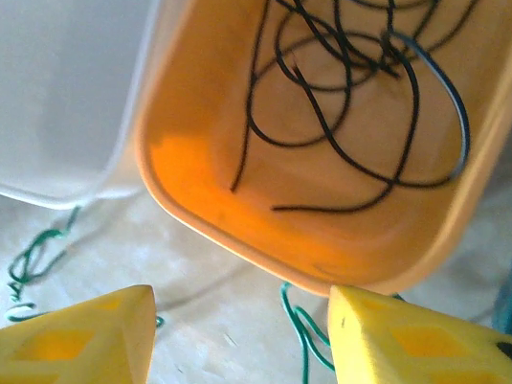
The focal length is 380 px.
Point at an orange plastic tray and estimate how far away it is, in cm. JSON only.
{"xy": [219, 178], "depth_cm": 24.7}
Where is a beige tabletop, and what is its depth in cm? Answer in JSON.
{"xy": [211, 303], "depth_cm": 24.4}
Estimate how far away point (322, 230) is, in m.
0.22
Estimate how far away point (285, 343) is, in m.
0.22
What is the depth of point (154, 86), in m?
0.20
